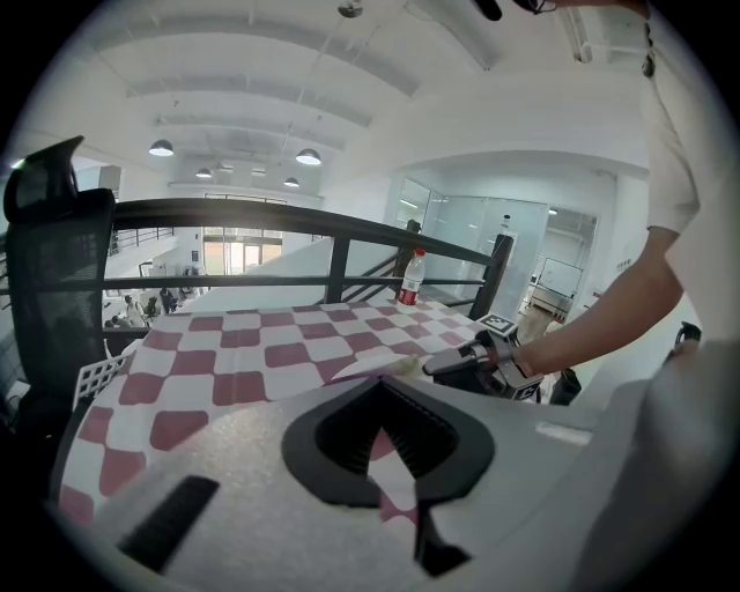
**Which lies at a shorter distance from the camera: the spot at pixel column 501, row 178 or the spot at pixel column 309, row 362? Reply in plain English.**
In the depth comparison of the spot at pixel column 501, row 178 and the spot at pixel column 309, row 362, the closer one is the spot at pixel column 309, row 362.

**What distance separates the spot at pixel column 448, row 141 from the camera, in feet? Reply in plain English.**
The distance between the lens and the spot at pixel column 448, row 141 is 6.0 ft.

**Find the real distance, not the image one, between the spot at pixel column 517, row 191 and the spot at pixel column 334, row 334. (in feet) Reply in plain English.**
The real-world distance between the spot at pixel column 517, row 191 and the spot at pixel column 334, row 334 is approximately 13.9 ft.

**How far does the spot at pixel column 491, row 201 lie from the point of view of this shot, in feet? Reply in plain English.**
From where the picture was taken, the spot at pixel column 491, row 201 is about 10.5 ft away.

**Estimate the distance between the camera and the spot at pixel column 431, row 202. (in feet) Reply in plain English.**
In this image, the depth of the spot at pixel column 431, row 202 is roughly 13.7 ft.

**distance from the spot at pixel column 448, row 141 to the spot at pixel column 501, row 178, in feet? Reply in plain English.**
As the crow flies, the spot at pixel column 448, row 141 to the spot at pixel column 501, row 178 is 5.8 ft.

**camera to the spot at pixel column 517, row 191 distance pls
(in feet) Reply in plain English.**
Judging by eye, the spot at pixel column 517, row 191 is 8.5 ft from the camera.

